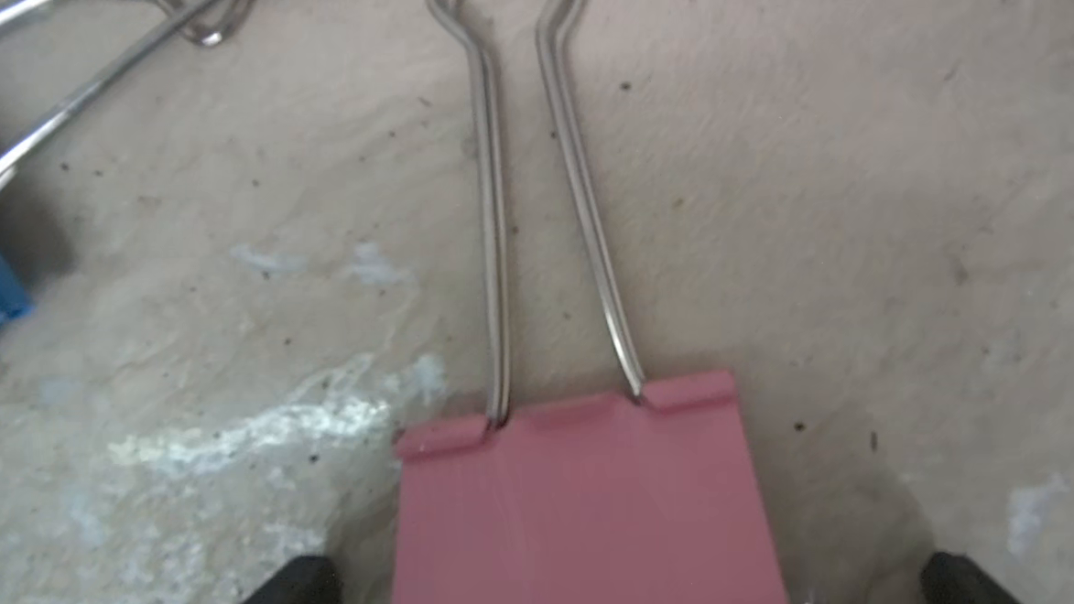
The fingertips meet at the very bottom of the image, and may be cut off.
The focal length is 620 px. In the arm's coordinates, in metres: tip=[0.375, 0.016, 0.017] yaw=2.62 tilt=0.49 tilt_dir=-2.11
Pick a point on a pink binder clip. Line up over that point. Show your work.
Pink binder clip: at (578, 537)
Spot straight below the gripper: (633, 596)
Offset right in the picture ≈ -0.007 m
Offset up in the picture ≈ 0.012 m
Picture right, in the arm's axes = (cos(yaw), sin(yaw)) = (cos(2.62), sin(2.62)) = (-0.867, 0.498)
Picture up, in the arm's axes = (-sin(yaw), cos(yaw)) = (-0.498, -0.867)
Move = offset right * picture right + offset up * picture up = -0.007 * (-0.867, 0.498) + 0.012 * (-0.498, -0.867) = (0.000, -0.014) m
New position = tip + move = (0.375, 0.016) + (0.000, -0.014) = (0.375, 0.002) m
Distance to move = sqrt(0.000^2 + (-0.014)^2) = 0.014 m
Lined up already (within 0.02 m)? 0.014 < 0.02, so yes
